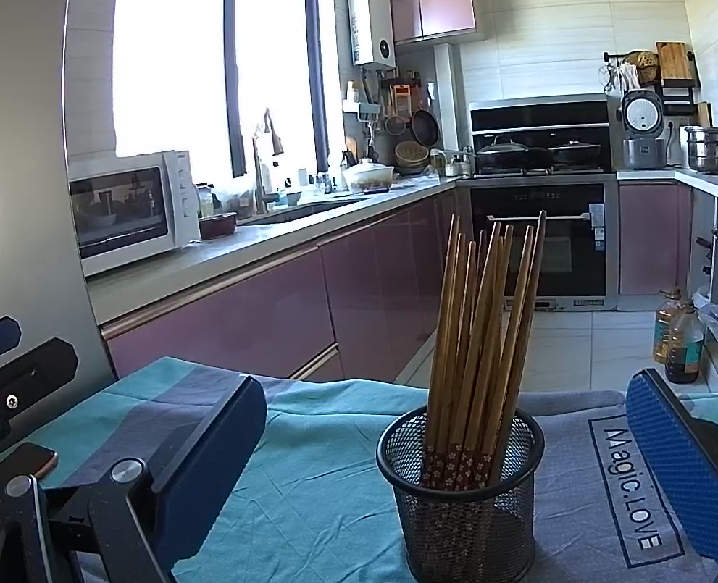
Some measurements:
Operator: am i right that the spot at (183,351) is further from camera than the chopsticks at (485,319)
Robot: Yes.
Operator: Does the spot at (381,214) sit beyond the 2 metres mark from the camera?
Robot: No.
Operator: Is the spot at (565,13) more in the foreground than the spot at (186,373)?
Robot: No.
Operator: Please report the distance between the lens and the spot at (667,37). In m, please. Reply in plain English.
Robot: From where the picture was taken, the spot at (667,37) is about 1.87 metres away.
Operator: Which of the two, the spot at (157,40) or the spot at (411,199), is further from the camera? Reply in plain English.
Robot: In terms of distance to the camera, between the spot at (157,40) and the spot at (411,199) the larger belongs to the spot at (411,199).
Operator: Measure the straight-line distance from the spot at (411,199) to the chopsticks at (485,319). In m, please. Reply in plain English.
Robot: The spot at (411,199) and the chopsticks at (485,319) are 1.64 metres apart.
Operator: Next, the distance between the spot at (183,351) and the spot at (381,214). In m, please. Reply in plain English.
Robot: As the crow flies, the spot at (183,351) to the spot at (381,214) is 0.99 metres.
